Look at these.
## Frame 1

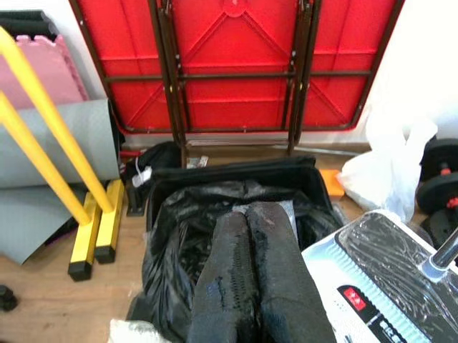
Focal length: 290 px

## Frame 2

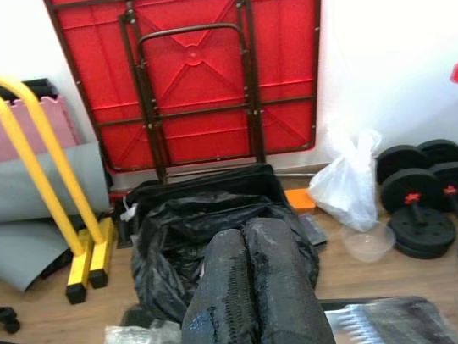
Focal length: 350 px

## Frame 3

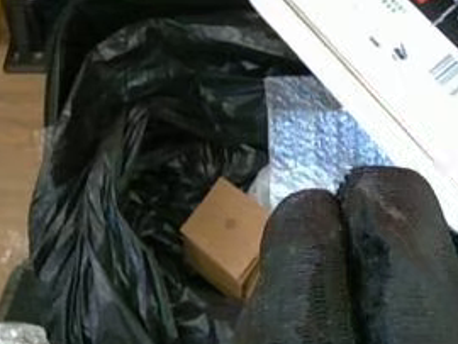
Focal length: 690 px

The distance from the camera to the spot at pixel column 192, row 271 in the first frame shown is 790mm.
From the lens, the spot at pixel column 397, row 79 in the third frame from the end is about 1020mm away.
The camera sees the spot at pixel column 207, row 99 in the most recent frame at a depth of 799mm.
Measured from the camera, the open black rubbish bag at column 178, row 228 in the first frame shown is 734mm away.
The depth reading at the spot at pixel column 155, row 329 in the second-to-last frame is 1018mm.
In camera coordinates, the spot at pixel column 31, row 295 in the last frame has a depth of 924mm.
